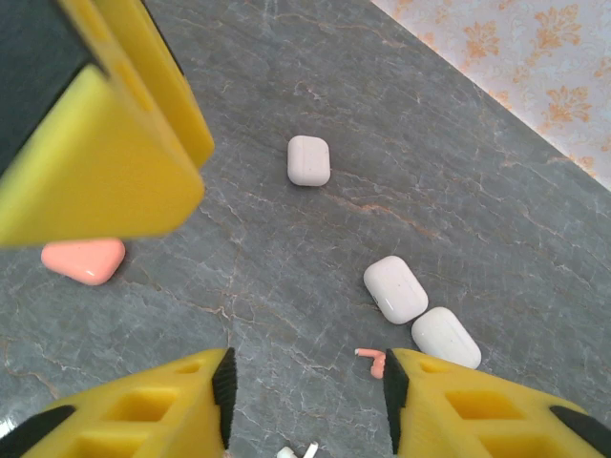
**Question:** If I'm looking through this camera, how far away is the spot at (179,94)? Answer in a sentence.
**Answer:** Measured from the camera, the spot at (179,94) is 12.8cm away.

**Question:** depth from camera for the spot at (165,396)
Answer in a sentence.
**Answer:** The spot at (165,396) sits 6.9cm from the camera.

**Question:** What's the range from the camera to the spot at (25,375)? Answer in a sentence.
**Answer:** The camera is separated from the spot at (25,375) by 27.4cm.

**Question:** What's the length of the vector from the spot at (25,375) to the spot at (268,20)? Answer in a sentence.
**Answer:** The direct distance between the spot at (25,375) and the spot at (268,20) works out to 49.2cm.

**Question:** Which has the lower depth value, the spot at (301,401) or the spot at (268,20)? Answer in a sentence.
**Answer:** Depth-wise, of the spot at (301,401) and the spot at (268,20), the nearer is the spot at (301,401).

